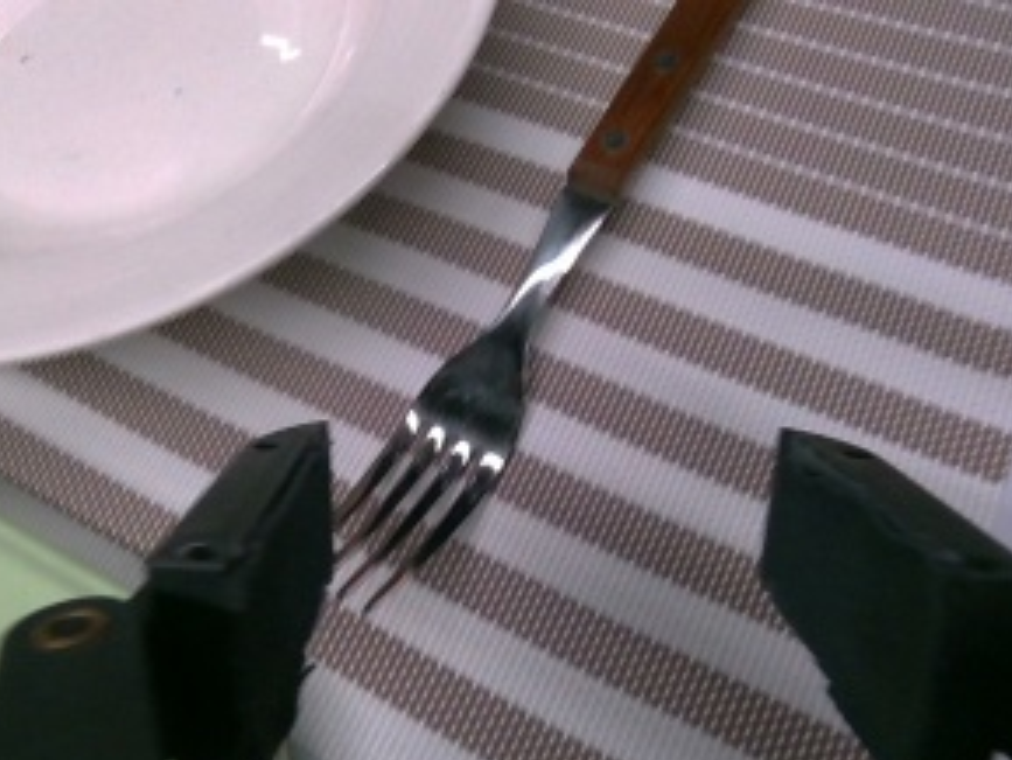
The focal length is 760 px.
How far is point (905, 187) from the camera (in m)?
0.173
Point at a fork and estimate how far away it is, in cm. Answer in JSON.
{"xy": [432, 474], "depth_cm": 16.2}
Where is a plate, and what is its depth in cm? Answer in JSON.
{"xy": [29, 166], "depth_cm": 19.7}
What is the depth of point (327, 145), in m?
0.161
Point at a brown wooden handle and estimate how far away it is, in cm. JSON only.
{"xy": [670, 64], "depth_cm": 18.3}
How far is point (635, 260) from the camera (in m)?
0.175
